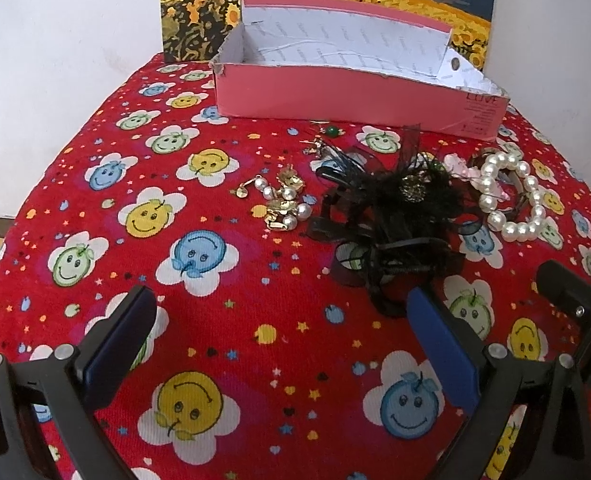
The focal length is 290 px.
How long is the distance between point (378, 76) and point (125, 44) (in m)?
0.413

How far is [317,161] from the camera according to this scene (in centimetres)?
19.1

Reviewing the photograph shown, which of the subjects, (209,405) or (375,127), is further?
(375,127)

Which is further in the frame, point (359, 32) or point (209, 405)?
point (359, 32)

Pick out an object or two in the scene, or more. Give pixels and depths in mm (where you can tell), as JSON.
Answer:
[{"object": "red smiley cloth", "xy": [207, 332], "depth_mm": 115}, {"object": "pink open box", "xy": [355, 94], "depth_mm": 201}, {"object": "black feathered hair clip", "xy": [393, 218], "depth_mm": 121}, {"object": "pearl bracelet", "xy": [512, 199]}]

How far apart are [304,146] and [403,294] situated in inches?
4.90

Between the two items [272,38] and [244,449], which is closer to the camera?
[244,449]

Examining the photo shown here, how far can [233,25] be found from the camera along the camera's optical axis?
0.298 meters

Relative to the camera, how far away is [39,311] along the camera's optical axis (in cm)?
10.4

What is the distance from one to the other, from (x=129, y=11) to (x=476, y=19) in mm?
540

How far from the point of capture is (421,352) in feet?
0.373

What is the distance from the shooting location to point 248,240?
0.146 meters

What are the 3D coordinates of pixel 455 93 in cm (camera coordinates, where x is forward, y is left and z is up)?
(19.5, -13.7, 11.7)

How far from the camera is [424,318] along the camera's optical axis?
97 mm

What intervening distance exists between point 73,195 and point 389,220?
19.5 cm

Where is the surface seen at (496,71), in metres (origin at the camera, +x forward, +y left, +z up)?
(0.375, -0.379, 0.294)

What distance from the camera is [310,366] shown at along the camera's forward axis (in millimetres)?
110

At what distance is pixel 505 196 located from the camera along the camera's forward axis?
0.585ft
